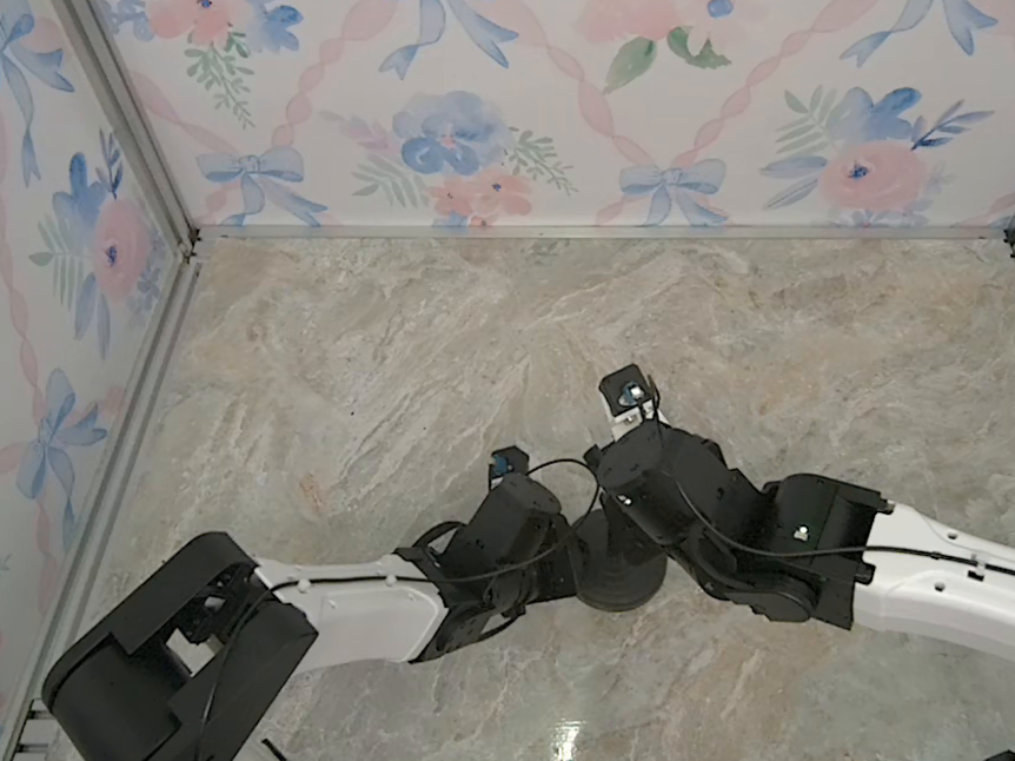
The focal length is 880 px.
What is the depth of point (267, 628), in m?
0.499
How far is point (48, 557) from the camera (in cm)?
95.4
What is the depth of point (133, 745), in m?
0.438
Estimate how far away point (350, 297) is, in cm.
115.8
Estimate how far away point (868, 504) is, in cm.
52.6
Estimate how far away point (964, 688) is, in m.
0.850
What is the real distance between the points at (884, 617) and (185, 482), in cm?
77.3
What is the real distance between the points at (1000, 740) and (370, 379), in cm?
76.1
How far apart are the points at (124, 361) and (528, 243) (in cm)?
55.4
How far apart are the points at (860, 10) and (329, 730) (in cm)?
94.8
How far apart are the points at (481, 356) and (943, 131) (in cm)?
66.6
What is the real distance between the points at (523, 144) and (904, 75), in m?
0.481
